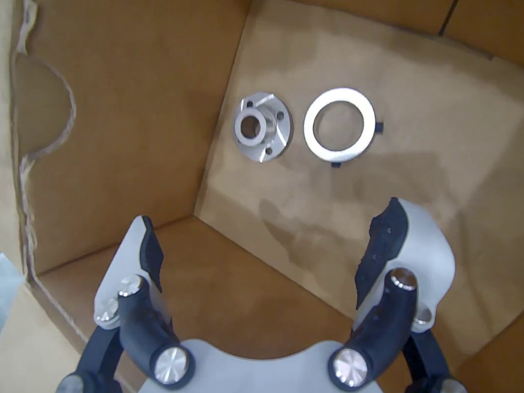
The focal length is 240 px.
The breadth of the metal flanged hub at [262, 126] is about 4.7 cm.
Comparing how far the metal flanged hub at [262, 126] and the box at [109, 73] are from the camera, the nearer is the box.
